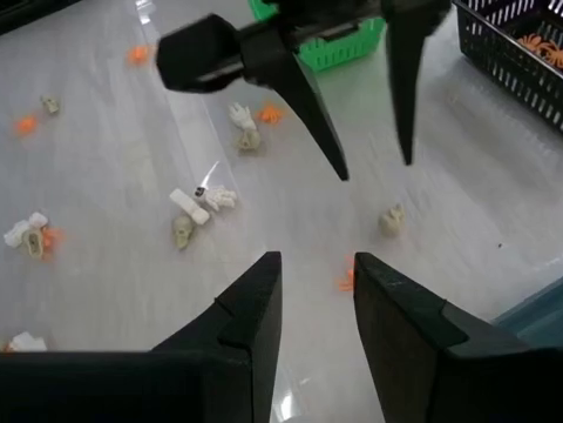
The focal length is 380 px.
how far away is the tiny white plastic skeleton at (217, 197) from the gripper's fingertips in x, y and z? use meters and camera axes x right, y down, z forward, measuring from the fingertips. (-0.066, -0.028, 0.188)
